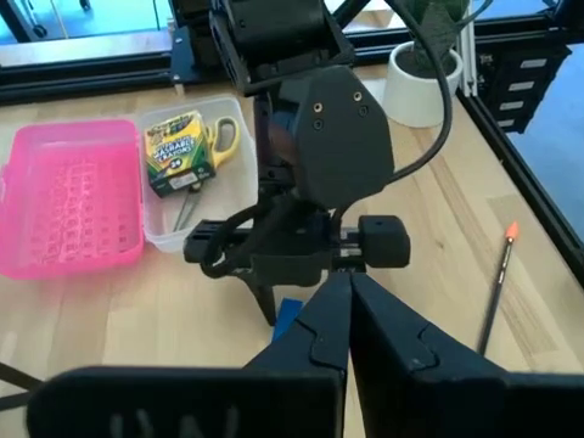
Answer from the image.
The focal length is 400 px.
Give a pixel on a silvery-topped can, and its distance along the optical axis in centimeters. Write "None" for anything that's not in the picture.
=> None
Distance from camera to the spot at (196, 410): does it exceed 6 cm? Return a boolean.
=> false
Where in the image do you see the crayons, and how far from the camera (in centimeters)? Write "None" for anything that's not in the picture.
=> (177, 150), 47.5 cm
